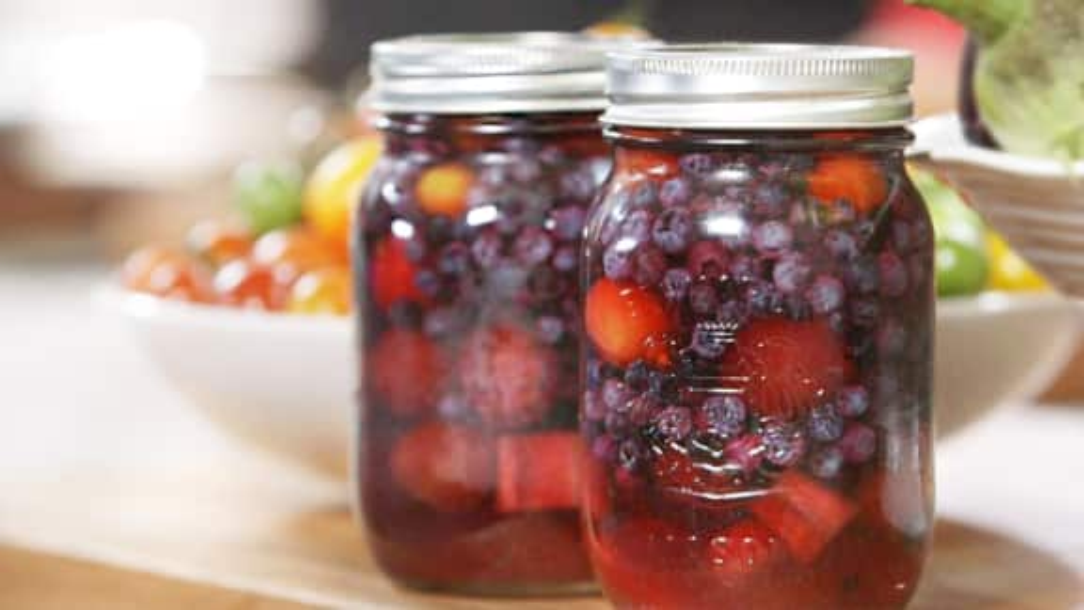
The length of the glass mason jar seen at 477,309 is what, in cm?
14.1
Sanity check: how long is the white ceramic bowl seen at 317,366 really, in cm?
26.5
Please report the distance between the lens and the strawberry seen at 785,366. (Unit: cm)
65.9
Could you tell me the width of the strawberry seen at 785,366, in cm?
2.9
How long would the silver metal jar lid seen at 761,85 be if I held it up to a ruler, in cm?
6.8
